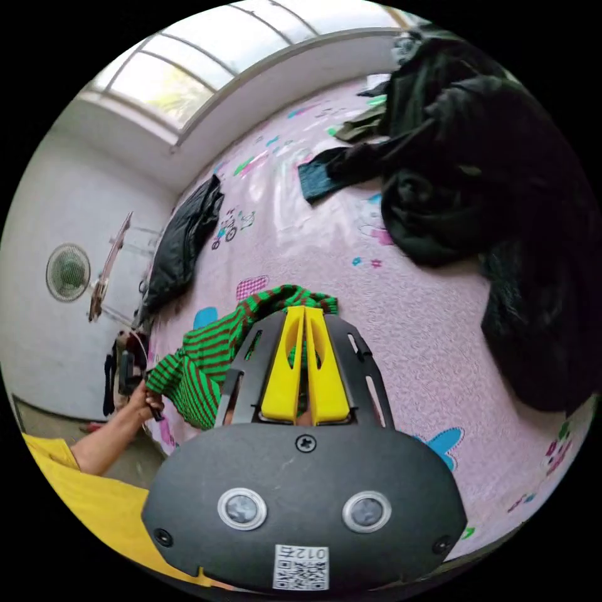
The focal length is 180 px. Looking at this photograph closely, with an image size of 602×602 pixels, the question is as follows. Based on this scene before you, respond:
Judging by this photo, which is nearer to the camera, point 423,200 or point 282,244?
point 423,200

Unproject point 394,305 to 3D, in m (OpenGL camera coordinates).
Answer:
(0.139, 0.001, -0.237)

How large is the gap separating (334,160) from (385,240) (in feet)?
0.786

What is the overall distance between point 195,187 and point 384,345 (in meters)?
2.026

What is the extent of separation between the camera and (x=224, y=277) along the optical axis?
49.7 cm

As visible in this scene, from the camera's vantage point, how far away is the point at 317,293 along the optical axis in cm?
29.5

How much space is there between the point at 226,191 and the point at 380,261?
867mm

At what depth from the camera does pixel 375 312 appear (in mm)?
246

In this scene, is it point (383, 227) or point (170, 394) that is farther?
point (170, 394)

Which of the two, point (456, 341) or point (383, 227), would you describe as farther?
point (383, 227)

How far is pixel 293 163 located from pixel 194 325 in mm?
656

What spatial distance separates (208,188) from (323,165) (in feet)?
2.308

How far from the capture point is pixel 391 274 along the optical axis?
25.2 centimetres

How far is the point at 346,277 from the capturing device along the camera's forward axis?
29.1cm

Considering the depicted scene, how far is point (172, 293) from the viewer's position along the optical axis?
0.602m

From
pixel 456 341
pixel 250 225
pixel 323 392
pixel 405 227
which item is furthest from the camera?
pixel 250 225

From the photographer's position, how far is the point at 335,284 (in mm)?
299

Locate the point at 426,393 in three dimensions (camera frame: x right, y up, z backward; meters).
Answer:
(0.170, -0.118, -0.185)

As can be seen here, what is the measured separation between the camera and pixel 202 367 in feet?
1.253

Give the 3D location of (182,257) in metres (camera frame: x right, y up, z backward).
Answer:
(-0.447, 0.183, -0.569)

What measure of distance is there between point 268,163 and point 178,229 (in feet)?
1.642

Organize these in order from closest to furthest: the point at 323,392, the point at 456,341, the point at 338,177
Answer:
1. the point at 323,392
2. the point at 456,341
3. the point at 338,177

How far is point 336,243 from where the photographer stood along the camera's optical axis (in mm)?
322
